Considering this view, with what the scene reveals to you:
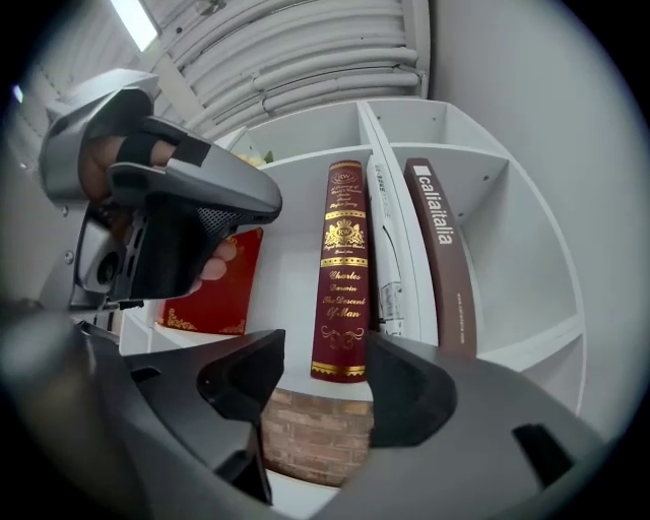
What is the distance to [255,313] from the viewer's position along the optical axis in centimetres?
40.0

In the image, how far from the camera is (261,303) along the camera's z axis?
40.8 cm

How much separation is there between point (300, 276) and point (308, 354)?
0.647 feet

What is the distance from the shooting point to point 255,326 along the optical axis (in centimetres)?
38.2

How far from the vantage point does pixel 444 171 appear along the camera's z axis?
22.5cm

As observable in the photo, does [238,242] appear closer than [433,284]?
No

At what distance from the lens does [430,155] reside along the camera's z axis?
0.672 ft

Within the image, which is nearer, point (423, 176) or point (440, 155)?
point (423, 176)

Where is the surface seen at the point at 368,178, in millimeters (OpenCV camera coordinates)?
(61, -117, 201)

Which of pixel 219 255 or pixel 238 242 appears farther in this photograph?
pixel 238 242

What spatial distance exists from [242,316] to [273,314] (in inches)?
3.74

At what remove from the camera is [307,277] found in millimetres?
400

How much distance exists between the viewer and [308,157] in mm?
240

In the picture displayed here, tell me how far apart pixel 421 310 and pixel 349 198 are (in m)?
0.14

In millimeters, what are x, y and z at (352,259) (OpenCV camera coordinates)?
(26, 0, 149)

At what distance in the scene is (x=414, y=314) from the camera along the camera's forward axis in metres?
0.11

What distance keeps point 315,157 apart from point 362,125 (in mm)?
198
